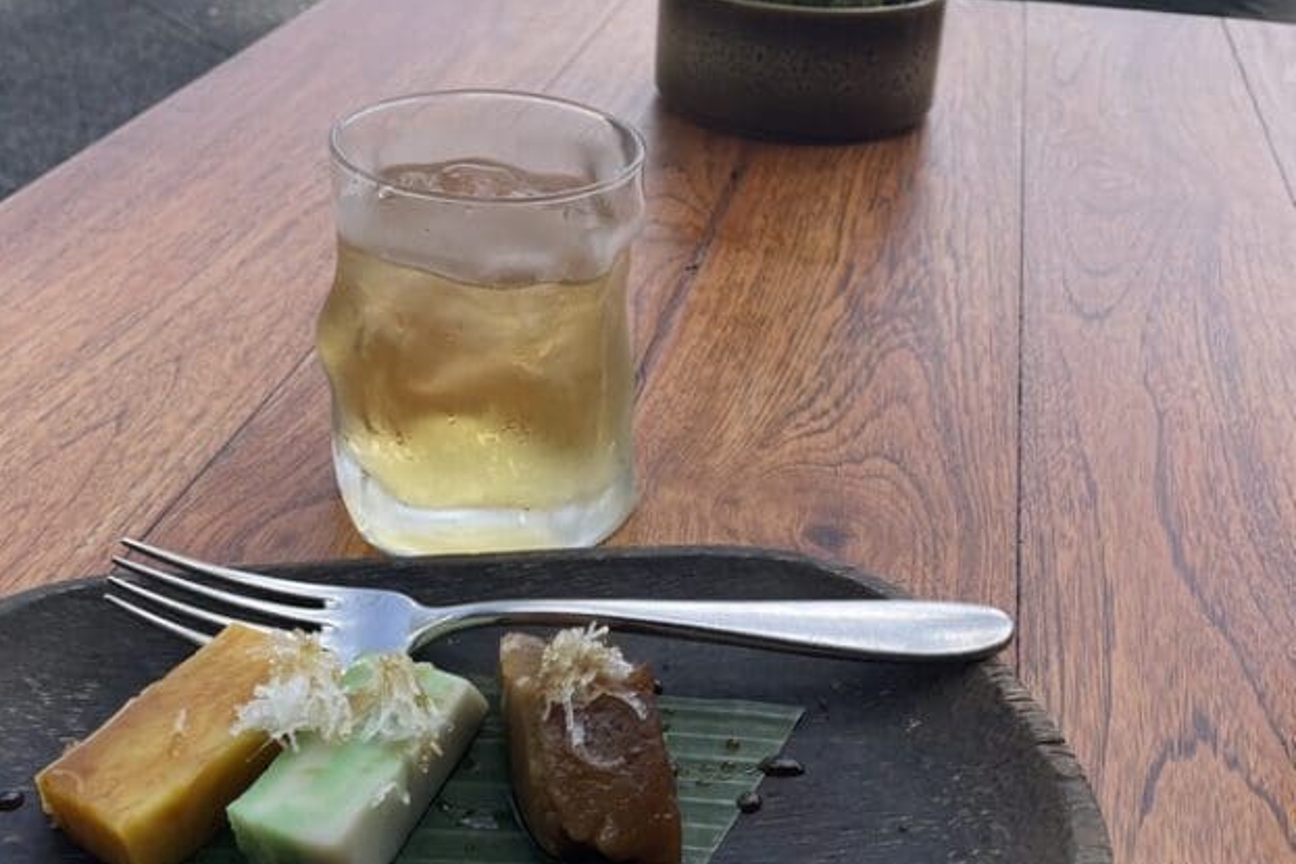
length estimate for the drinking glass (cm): 11.3
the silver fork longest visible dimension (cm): 20.0
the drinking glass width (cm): 7.5
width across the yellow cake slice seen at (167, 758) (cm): 2.8
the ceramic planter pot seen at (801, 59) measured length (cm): 10.5
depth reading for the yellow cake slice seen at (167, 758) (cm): 47.5
